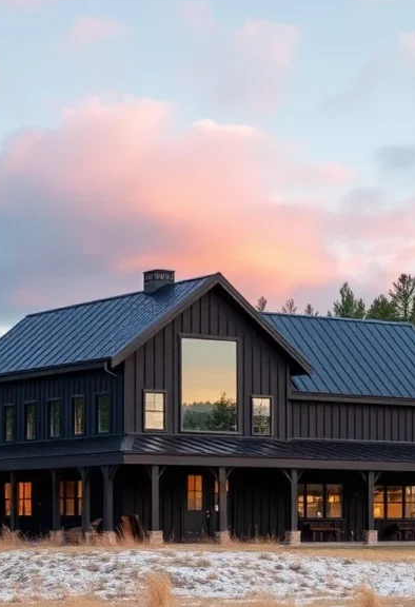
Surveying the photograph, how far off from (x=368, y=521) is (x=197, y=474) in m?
6.26

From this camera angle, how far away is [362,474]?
146 feet

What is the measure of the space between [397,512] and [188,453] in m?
12.0

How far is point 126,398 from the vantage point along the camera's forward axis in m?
41.0

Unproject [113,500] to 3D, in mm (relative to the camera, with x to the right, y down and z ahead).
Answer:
(-2859, 5953, 40414)

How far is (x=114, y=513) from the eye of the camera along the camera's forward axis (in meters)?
41.1

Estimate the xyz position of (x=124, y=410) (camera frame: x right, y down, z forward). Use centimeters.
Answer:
(-253, 327, 4091)

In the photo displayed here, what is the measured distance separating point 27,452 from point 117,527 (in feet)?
17.7

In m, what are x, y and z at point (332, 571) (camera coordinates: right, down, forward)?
(2.77, 5.94, 29.49)

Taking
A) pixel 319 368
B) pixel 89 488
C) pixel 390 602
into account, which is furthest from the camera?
pixel 319 368

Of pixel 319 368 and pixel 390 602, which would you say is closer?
pixel 390 602

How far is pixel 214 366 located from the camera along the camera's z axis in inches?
1692

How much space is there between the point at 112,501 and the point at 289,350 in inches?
355

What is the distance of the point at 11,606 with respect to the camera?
22.7m

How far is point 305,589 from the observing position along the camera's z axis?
26.7 m

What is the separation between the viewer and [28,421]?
45.9 m

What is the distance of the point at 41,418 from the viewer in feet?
148

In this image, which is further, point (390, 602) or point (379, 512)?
point (379, 512)

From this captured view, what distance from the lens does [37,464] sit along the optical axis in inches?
1570

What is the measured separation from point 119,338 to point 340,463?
26.1 ft

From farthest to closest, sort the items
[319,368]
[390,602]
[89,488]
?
[319,368], [89,488], [390,602]

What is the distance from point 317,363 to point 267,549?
44.0 feet

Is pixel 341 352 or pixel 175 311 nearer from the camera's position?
pixel 175 311
